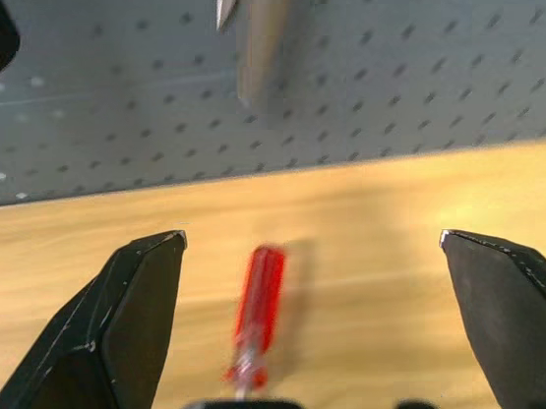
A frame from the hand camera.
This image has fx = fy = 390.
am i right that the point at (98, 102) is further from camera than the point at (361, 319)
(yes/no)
Yes
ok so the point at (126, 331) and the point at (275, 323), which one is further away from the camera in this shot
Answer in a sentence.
The farther one is the point at (275, 323).
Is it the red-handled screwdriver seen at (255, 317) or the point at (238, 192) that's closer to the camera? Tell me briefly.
Looks like the red-handled screwdriver seen at (255, 317).
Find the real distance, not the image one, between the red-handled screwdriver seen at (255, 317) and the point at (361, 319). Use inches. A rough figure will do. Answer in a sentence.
They're about 2 inches apart.
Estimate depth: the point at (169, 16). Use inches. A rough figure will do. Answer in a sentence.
The camera is 8 inches from the point at (169, 16).
